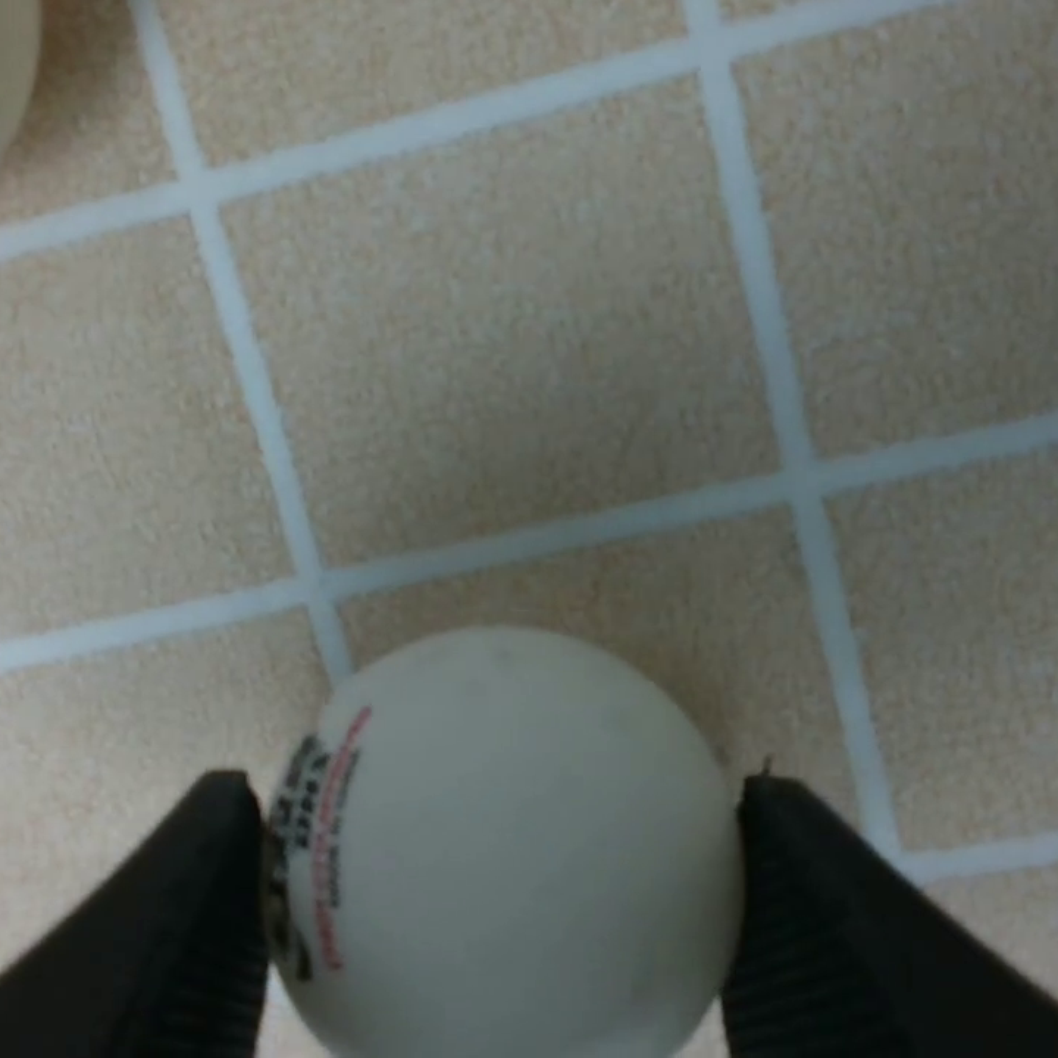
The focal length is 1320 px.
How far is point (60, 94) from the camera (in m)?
0.122
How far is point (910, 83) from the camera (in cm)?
11.3
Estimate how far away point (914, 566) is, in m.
0.122
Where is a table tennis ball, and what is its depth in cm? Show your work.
Pixel: (501, 905)
Edges: (269, 842), (738, 842)
Span in pixels = 738 - 269 = 469 px
Real span ≈ 3.7 cm
Distance = focal length * real span / span in pixels = 1320 * 3.7 / 469 = 10.4 cm
